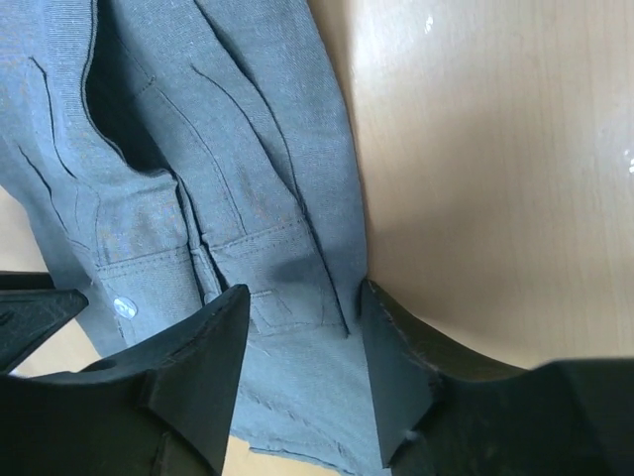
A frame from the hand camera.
How far would I have to move to get from the surface at [219, 84] to the surface at [490, 323] in a straight line? A rough figure will do.
~121 mm

what is distance of the surface at [220, 405] to the camera
A rough figure will do.
Approximately 103 mm.

How much distance separates the camera from the surface at [521, 143]? A rough figure will do.
Roughly 102 mm from the viewpoint.

Is the surface at [584, 176] nearer the camera than the surface at [490, 323], or is it the reverse?
Closer: the surface at [584, 176]

How much distance separates the camera from the surface at [219, 84]? A rough figure will do.
About 130 mm.

Which has more distance from the camera: the surface at [257, 51] or the surface at [101, 209]?
The surface at [101, 209] sits farther back.

What's the as-the-crow-flies distance from the surface at [220, 405] to the surface at [521, 143]? A rough figure will do.
About 105 mm.

